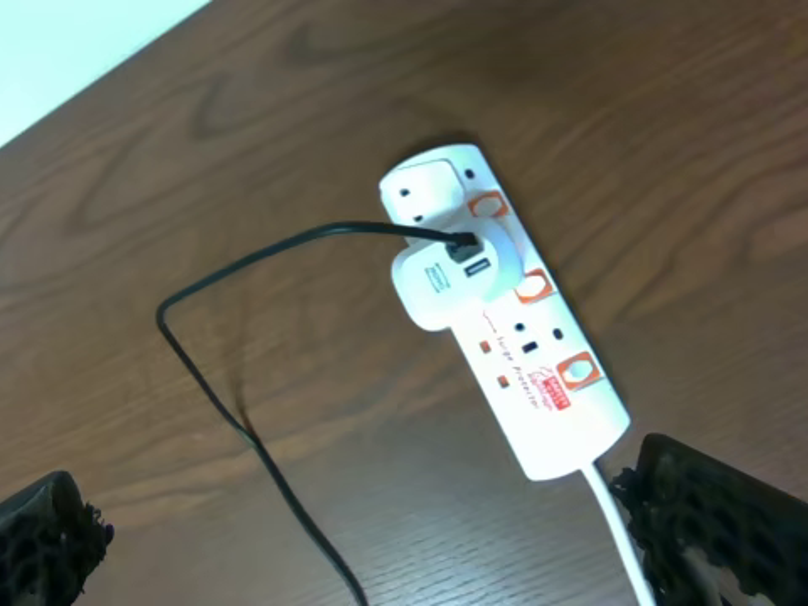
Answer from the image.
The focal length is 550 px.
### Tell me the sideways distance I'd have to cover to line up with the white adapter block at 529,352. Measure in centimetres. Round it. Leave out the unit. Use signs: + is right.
11

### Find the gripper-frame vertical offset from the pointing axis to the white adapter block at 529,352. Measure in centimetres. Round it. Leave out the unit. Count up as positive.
-9

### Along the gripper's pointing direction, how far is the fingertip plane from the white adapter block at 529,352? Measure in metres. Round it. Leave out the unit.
0.20

